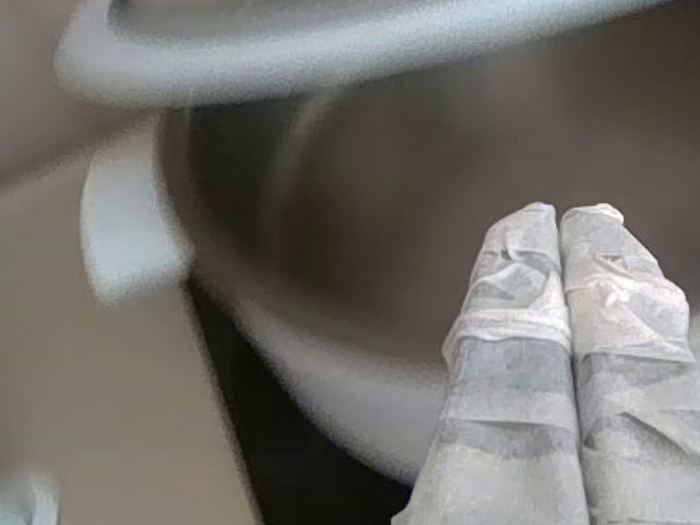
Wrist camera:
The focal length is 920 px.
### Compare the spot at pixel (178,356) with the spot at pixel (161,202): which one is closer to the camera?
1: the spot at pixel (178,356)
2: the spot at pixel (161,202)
2

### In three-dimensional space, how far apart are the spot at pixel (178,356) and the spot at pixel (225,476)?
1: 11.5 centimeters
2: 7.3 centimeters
2

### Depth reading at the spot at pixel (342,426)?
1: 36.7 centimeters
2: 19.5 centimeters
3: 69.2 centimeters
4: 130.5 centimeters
1

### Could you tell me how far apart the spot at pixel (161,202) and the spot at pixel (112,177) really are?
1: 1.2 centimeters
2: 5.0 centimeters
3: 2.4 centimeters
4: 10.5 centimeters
2

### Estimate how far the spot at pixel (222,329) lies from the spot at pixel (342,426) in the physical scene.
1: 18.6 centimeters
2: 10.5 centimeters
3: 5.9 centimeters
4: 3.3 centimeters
2

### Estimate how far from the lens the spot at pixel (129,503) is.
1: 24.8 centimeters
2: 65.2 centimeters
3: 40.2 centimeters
3

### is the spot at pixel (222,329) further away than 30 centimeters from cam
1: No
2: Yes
2

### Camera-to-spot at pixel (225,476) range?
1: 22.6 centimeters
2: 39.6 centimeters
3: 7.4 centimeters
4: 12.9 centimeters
2

